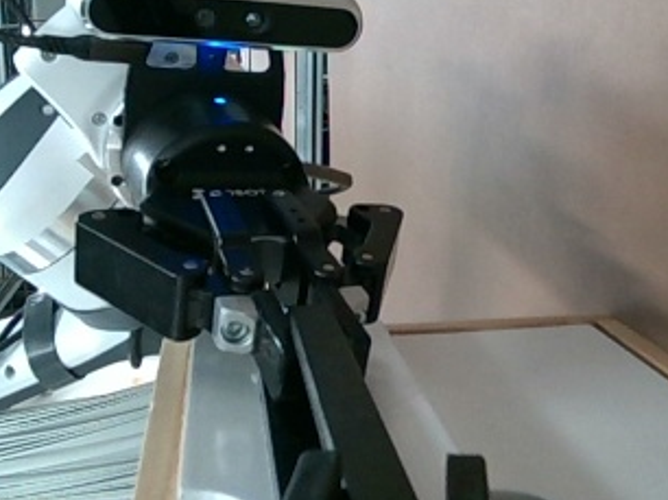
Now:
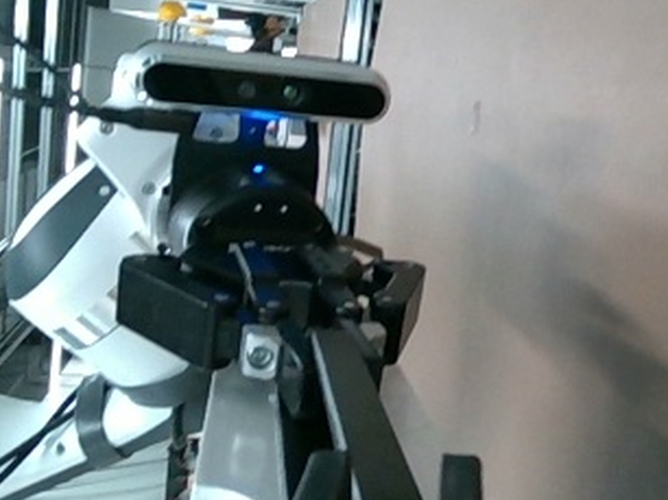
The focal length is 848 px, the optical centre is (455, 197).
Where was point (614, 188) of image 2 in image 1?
out of view
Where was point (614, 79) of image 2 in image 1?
out of view
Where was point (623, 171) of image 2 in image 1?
out of view
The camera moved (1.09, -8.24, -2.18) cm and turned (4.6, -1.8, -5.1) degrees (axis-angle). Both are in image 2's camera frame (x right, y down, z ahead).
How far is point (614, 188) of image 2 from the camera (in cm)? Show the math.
Same point in image 1: out of view, so can't triangulate
Estimated depth ≈ 42.0 cm
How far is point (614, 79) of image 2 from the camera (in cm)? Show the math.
Same point in image 1: out of view, so can't triangulate
Estimated depth ≈ 43.6 cm
